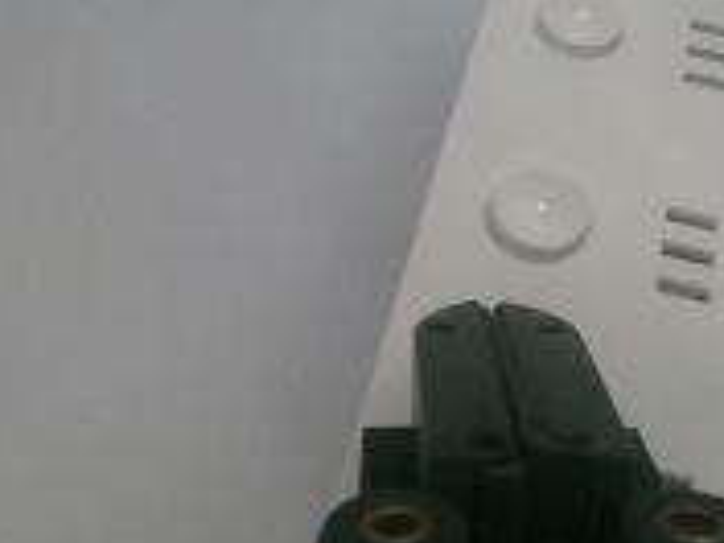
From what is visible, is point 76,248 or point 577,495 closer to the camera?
point 577,495

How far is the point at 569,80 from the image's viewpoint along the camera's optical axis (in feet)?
0.484

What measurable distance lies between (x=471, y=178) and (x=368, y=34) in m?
0.074

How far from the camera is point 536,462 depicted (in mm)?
72

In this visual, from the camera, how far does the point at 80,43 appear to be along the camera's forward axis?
0.193 m

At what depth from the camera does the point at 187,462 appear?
0.142 m

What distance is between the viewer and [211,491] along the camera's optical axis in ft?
0.459

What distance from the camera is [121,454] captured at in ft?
0.468

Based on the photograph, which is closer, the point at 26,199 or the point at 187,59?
the point at 26,199

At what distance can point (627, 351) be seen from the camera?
0.120 metres

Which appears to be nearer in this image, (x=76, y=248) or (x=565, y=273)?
(x=565, y=273)

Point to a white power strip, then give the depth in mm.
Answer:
[684,220], 134 mm

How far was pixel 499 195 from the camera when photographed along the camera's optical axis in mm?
132

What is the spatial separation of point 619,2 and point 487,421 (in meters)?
0.107

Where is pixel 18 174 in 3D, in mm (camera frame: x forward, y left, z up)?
(172, 65, 18)

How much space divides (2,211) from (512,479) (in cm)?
12.7

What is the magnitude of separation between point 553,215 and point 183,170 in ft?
0.254

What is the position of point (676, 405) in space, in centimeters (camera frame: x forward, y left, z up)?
(11.6, -4.2, -1.8)
